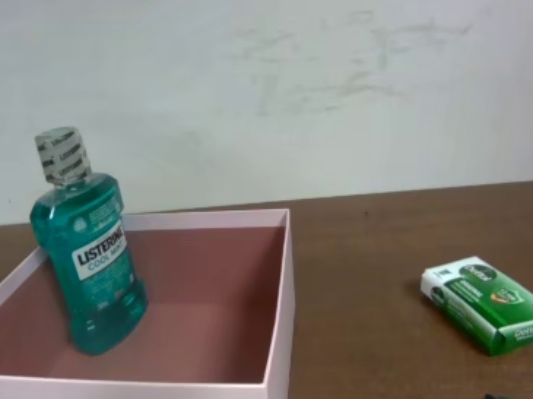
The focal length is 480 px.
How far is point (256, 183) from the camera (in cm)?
62.8
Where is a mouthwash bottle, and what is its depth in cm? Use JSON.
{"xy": [76, 211], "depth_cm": 33.7}
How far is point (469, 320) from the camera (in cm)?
34.9
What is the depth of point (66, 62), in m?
0.565
